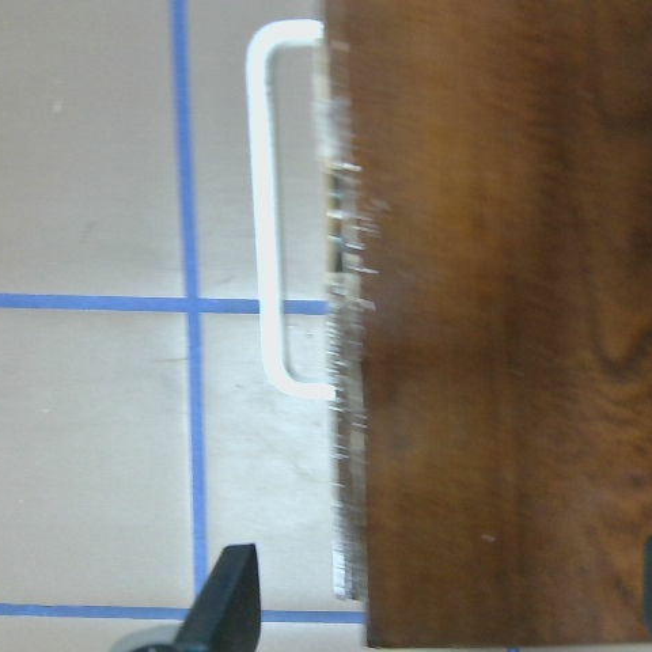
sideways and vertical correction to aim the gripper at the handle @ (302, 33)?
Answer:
You point straight at the handle @ (302, 33) after moving 78 mm left and 223 mm up.
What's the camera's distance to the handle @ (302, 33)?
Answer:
The z-distance from the camera to the handle @ (302, 33) is 417 mm.
